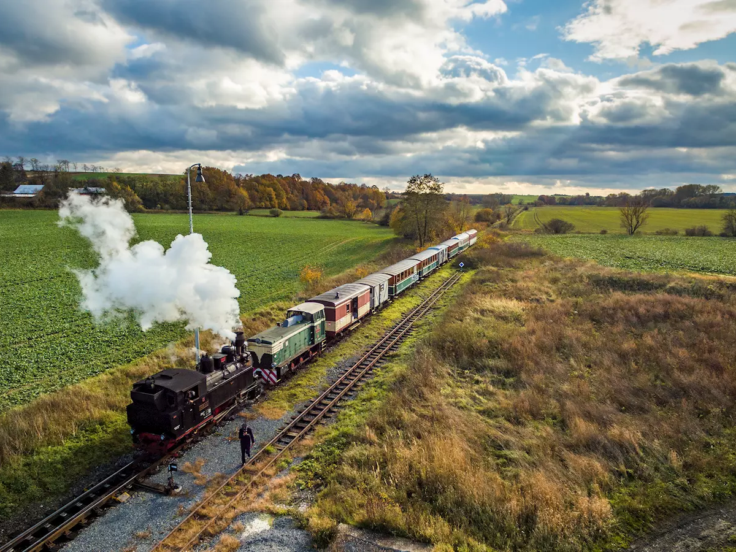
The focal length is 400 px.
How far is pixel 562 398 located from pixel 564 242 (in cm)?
5372

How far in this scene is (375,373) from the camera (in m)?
18.8

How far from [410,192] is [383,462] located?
45340mm

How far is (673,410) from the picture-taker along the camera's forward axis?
14470 mm

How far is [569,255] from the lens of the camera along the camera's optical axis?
1937 inches

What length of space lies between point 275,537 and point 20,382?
15392 millimetres

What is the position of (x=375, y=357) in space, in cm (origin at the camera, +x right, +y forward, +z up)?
(34, 2033, -420)

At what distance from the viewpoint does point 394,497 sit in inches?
394

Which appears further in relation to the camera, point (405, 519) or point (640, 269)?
point (640, 269)

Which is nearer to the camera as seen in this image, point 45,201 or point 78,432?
point 78,432

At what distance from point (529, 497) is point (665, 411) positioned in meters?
8.20

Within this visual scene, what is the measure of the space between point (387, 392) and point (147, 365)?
37.4 feet

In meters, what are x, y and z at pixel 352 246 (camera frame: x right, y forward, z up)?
(-2.54, 62.70, 4.58)

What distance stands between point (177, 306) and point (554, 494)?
42.7ft

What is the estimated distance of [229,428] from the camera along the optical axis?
14097 mm

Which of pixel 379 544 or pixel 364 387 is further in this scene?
pixel 364 387

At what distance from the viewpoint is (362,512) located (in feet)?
31.0

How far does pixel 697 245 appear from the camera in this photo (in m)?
55.0

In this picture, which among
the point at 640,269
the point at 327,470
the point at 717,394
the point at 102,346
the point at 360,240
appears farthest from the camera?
the point at 360,240

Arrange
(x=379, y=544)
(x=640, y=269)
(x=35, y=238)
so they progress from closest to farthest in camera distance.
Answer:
(x=379, y=544)
(x=640, y=269)
(x=35, y=238)

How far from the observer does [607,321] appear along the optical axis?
23.9 m

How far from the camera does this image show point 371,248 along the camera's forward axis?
202ft

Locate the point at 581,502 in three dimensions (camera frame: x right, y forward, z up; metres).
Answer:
(5.03, 9.54, -5.34)
